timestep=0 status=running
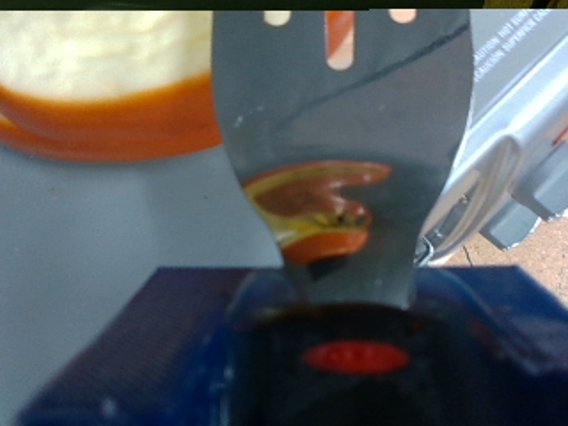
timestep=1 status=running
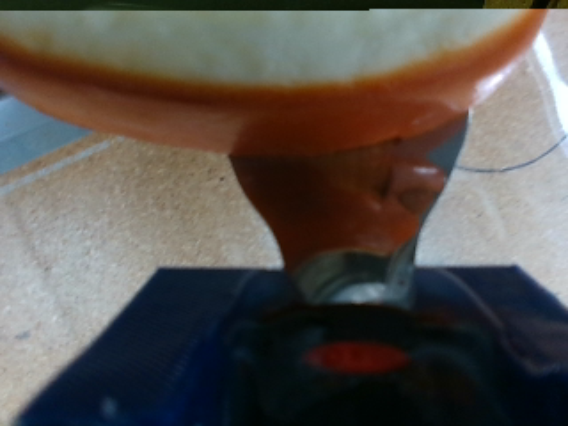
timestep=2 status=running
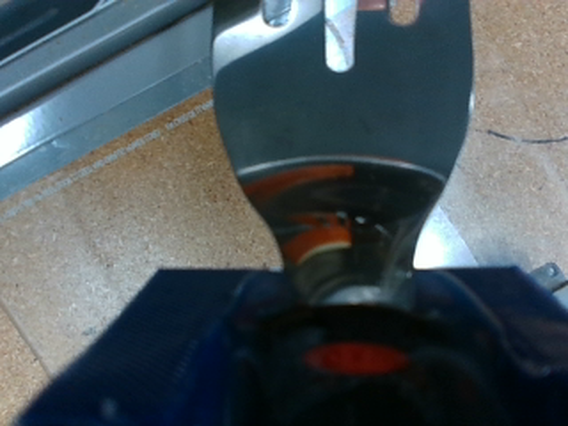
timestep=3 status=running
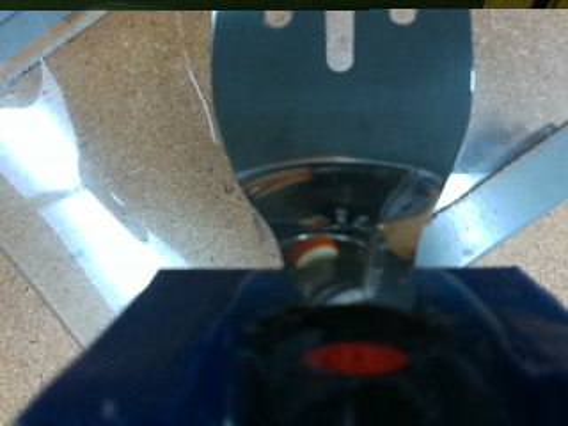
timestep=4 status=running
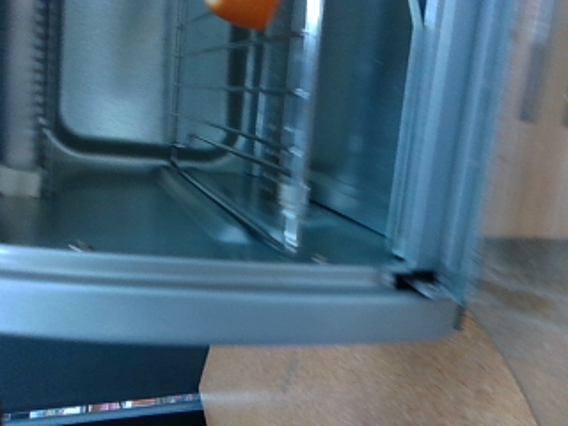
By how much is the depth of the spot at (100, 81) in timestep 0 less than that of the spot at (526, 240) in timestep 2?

15.6 centimeters

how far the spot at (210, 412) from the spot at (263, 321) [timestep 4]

62.3 centimeters

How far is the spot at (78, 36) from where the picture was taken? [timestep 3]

24.8 centimeters

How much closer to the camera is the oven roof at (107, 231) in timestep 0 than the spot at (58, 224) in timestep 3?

9.1 centimeters

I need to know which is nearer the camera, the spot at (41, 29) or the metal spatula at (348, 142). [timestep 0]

The metal spatula at (348, 142)

